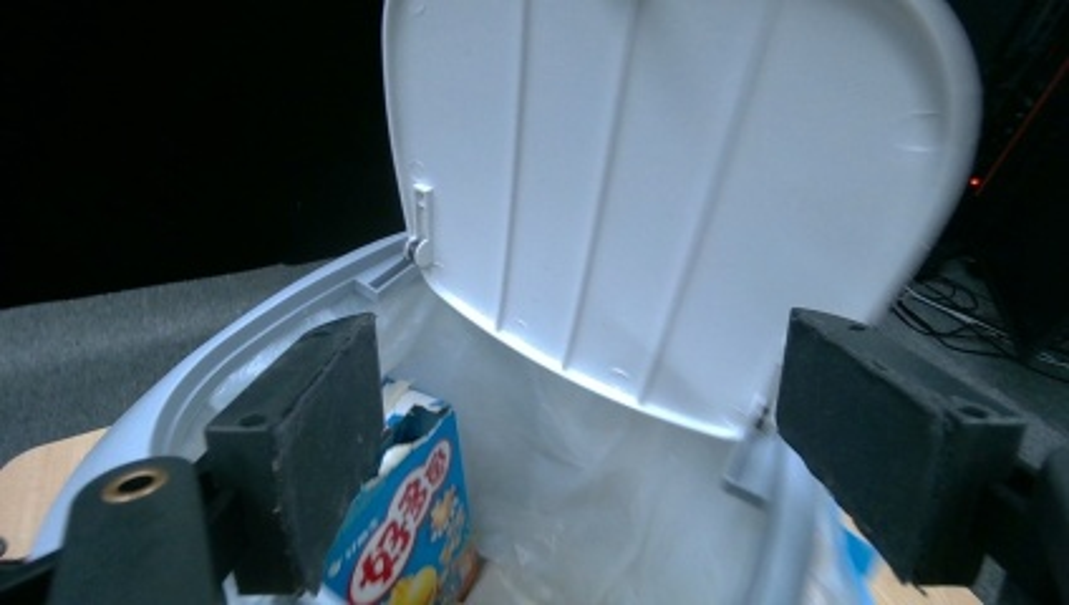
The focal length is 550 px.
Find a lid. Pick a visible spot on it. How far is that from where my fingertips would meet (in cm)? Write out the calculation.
Where the fingertips would meet: at (576, 334), depth ~ 11.2 cm
Lid: at (681, 160), depth ~ 15.7 cm
Forward = object depth - fingertip depth = 15.7 - 11.2 = 4.5 cm
Right of the fingertips ~ 3.4 cm
Down from the fingertips ~ -4.7 cm
Total distance = sqrt(forward**2 + right**2 + down**2) = sqrt(4.5**2 + 3.4**2 + (-4.7)**2) = 7.3 cm
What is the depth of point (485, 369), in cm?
26.7
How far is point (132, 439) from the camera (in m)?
0.154
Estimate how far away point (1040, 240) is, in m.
1.417
